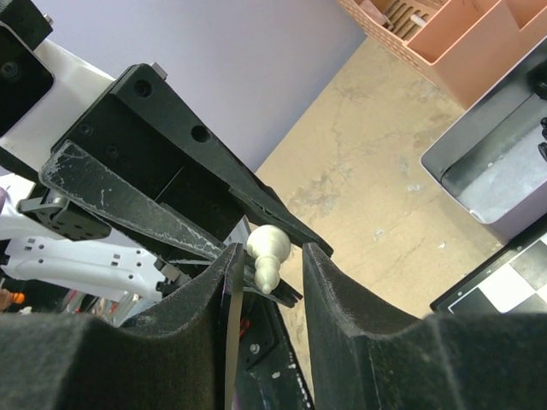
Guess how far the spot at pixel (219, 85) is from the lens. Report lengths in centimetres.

67.3 centimetres.

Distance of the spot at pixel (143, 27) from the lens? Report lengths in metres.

0.598 metres.

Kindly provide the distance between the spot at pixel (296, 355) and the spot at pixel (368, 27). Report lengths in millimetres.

495 millimetres.

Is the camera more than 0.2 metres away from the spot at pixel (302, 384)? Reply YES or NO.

YES.

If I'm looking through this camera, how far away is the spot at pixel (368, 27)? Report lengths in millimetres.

578 millimetres.

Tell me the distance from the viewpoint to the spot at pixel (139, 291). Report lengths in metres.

0.480 metres.

